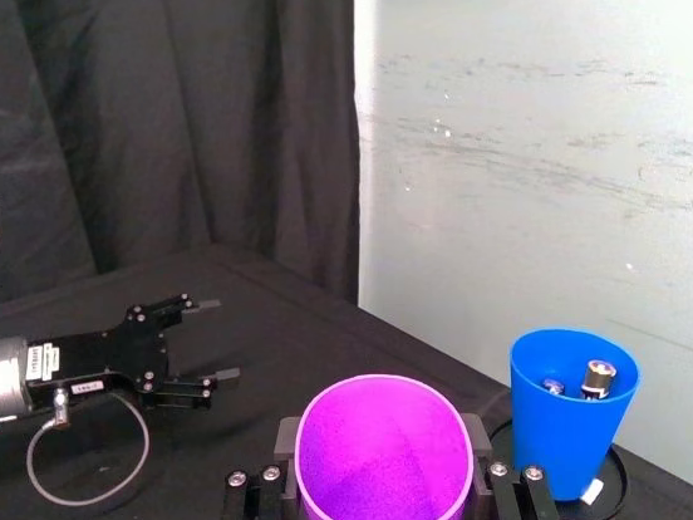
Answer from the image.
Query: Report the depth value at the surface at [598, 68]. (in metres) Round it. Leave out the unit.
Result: 0.63
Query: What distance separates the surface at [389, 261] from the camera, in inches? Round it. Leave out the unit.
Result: 41
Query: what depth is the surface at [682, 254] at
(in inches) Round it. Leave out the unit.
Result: 24
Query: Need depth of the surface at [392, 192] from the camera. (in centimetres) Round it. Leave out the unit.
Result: 97
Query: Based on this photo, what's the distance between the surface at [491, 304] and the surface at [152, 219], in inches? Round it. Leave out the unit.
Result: 24
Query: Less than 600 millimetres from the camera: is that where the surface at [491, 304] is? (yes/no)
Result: No.
